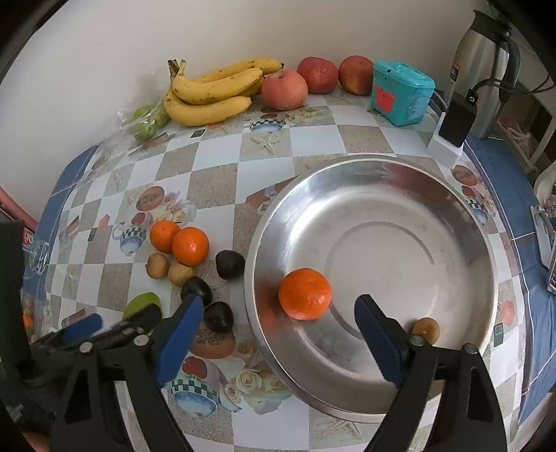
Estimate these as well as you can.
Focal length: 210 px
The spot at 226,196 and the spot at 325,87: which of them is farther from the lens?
the spot at 325,87
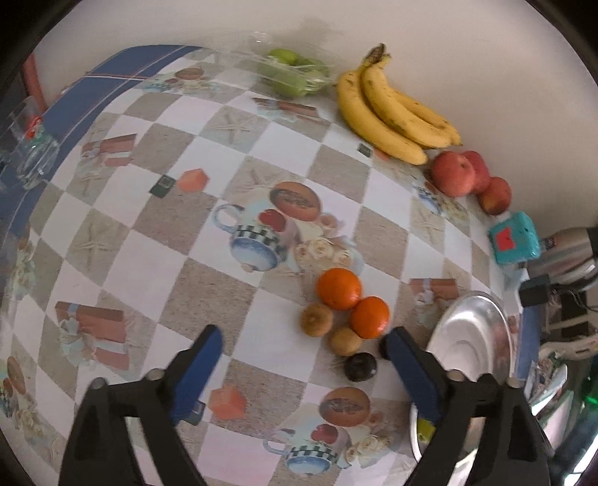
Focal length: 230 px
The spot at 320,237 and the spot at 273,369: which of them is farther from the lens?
the spot at 320,237
